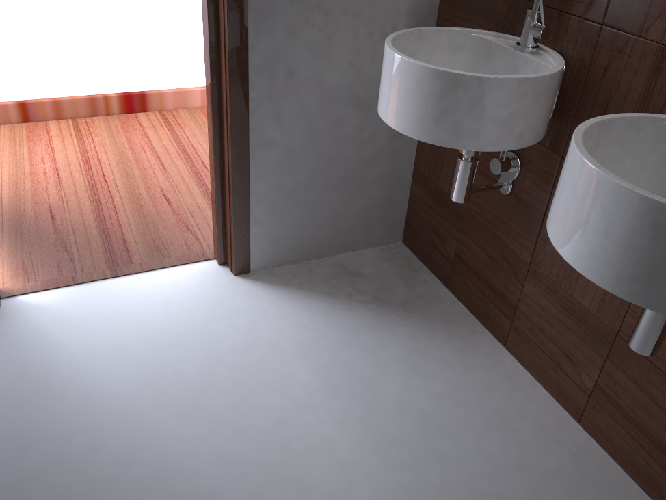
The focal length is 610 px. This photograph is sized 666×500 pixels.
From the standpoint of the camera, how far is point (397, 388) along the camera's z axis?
5.53 feet

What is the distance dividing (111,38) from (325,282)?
181 centimetres

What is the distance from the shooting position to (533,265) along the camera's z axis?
167 centimetres

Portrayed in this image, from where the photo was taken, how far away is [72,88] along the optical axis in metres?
3.03

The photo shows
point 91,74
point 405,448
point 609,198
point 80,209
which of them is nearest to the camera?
point 609,198

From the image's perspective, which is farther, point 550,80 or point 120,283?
point 120,283

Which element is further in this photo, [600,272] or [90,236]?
[90,236]

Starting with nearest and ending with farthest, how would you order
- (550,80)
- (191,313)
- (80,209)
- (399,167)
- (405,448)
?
(550,80) < (405,448) < (191,313) < (399,167) < (80,209)

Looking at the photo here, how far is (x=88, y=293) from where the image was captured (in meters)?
1.94

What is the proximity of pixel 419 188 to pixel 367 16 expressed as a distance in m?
0.63

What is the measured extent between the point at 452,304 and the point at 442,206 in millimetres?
328

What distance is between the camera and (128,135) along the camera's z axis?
2.96 metres

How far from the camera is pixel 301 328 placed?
187cm

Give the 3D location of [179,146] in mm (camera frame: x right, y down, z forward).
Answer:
(-735, -498, 2904)

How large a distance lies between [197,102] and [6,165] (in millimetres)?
1060

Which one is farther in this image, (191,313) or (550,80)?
(191,313)

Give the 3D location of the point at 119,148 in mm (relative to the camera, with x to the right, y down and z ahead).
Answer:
(-1000, -473, 2835)

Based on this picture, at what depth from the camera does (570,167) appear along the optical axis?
0.98 meters

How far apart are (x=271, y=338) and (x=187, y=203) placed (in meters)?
0.88

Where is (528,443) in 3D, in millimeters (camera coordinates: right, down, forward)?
(502, 497, 1557)

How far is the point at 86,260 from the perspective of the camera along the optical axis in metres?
2.08

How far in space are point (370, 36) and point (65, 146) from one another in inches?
66.9

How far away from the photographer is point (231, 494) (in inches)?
54.2
